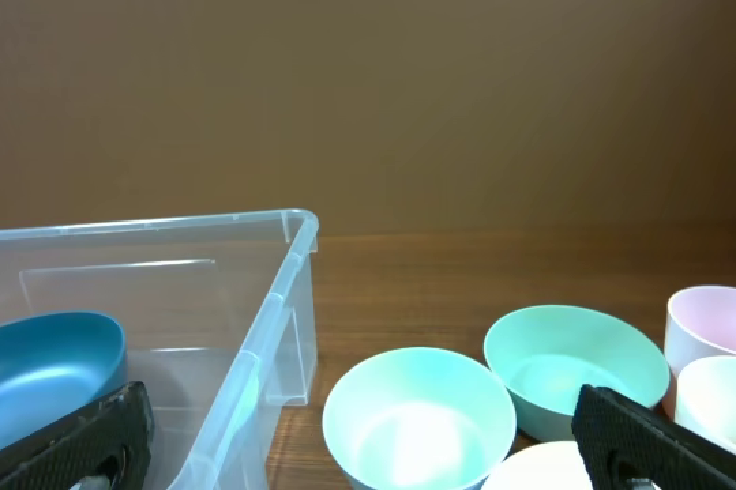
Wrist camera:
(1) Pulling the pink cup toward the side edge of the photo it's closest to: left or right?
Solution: Right.
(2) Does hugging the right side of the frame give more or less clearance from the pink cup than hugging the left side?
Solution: Less.
